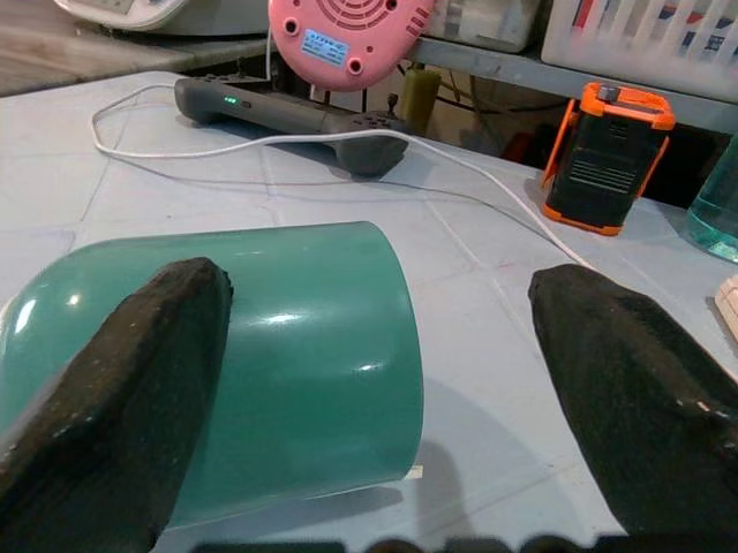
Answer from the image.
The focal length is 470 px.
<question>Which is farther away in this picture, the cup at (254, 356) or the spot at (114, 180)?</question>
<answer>the spot at (114, 180)</answer>
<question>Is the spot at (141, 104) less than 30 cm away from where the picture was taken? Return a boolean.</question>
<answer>false</answer>
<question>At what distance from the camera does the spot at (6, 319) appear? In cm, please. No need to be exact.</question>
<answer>10 cm</answer>
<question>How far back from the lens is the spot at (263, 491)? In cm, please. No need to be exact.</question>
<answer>10 cm</answer>
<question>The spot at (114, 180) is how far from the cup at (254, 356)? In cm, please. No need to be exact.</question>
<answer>26 cm</answer>
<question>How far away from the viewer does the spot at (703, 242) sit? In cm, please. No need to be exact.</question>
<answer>32 cm</answer>
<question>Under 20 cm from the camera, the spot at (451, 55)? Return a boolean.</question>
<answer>false</answer>
